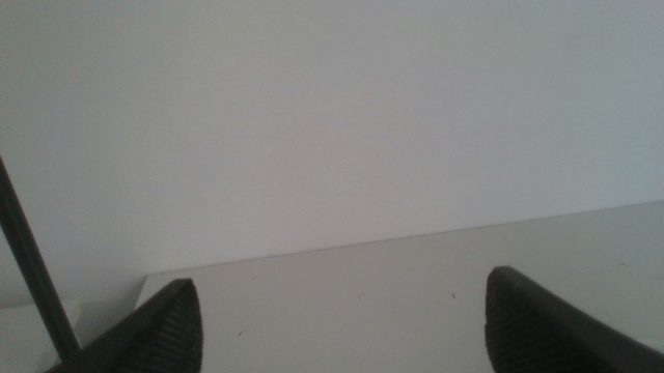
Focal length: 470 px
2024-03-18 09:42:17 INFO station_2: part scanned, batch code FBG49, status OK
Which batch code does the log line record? FBG49
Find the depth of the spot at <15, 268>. Depth: 0.642 m.
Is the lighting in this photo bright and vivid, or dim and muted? Dim and muted
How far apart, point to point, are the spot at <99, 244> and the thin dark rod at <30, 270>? About 0.257 m apart.
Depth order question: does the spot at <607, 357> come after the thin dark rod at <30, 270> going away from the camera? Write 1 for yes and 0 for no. 0
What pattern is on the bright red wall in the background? The wall is plain pale grey, not red
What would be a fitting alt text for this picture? A plain pale surface against a blank wall, seen between two dark gripper fingers.
